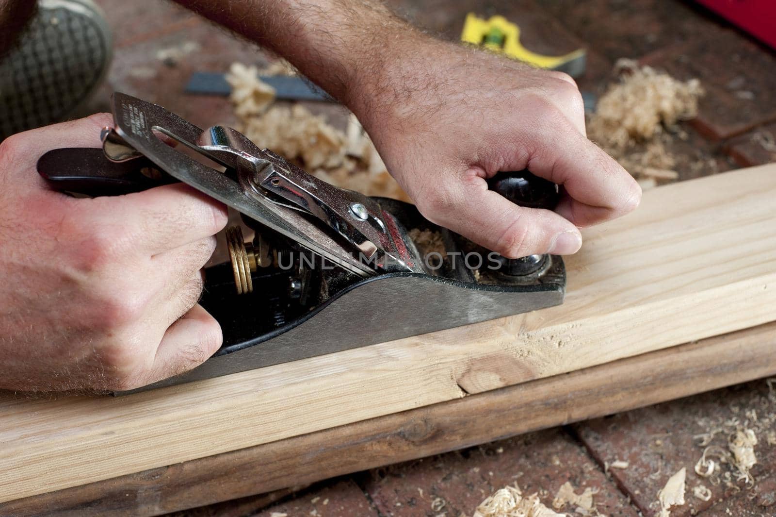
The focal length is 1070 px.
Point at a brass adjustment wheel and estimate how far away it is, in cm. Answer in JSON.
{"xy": [240, 259], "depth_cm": 51.0}
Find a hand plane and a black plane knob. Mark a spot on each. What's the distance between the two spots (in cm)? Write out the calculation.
Hand plane: pixel (310, 244), depth ≈ 49.2 cm
Black plane knob: pixel (528, 199), depth ≈ 51.6 cm
Gap across the image ≈ 10.6 cm
Depth gap = 51.6 - 49.2 = 2.4 cm
Total distance = √(gap across the image² + depth gap²) = √(10.6² + 2.4²) = 10.9 cm
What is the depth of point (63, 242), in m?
0.447
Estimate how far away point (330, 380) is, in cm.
51.6
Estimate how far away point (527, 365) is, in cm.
54.1
